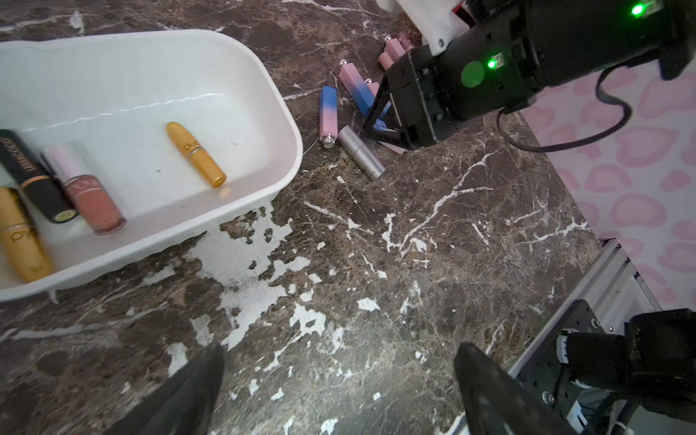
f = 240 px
**Question:** If the gripper moves 20 inches in the direction it points, is it still short of the silver tube at (371, 165), or not? Return a boolean.
**Answer:** false

**Question:** Is my end effector aligned on the silver tube at (371, 165) inside 1 inch? Return a boolean.
**Answer:** false

